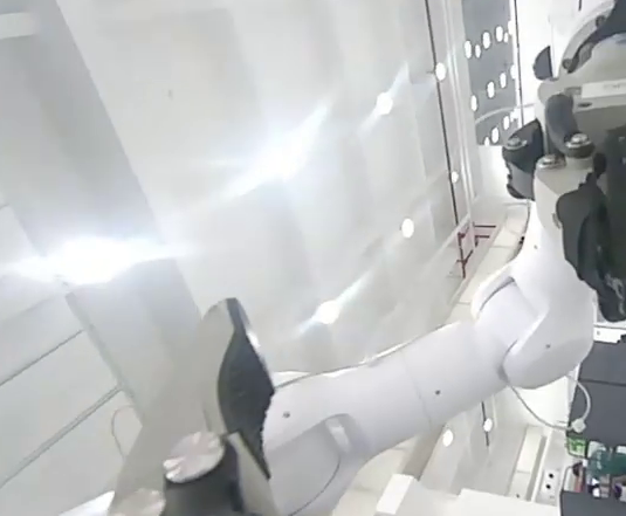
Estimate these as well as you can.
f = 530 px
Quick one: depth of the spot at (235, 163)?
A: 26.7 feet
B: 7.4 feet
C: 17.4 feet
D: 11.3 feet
C
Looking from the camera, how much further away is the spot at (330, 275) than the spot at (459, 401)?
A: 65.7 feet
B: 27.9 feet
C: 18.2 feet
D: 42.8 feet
C
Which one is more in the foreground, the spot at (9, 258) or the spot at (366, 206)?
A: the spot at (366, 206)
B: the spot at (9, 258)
B
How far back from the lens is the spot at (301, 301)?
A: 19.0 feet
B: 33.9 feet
A
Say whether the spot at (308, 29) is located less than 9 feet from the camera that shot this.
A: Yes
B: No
B
